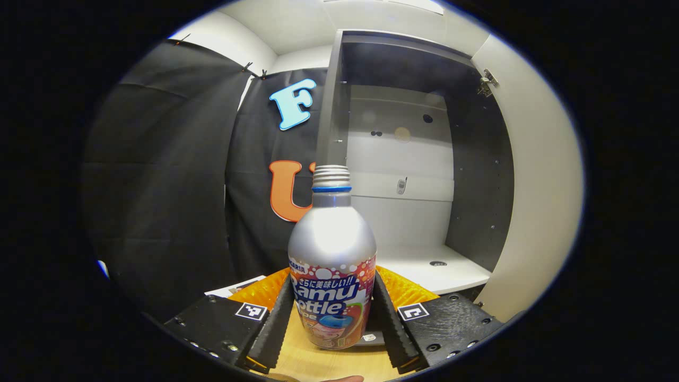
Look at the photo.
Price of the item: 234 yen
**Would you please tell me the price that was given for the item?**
The price given is 234 yen.

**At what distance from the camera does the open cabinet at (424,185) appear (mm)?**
460 millimeters.

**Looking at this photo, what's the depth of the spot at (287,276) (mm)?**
114 millimeters.

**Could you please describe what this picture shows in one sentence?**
A fisheye view shows a silver bottle with a colourful label between the jaws of a gripper, with an open, empty cabinet and black curtains bearing large letters behind it.

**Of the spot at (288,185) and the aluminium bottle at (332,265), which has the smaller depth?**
The aluminium bottle at (332,265).

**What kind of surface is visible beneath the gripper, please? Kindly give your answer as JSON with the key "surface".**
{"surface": "light wood-coloured surface"}

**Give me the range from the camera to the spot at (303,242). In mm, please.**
94 millimeters.

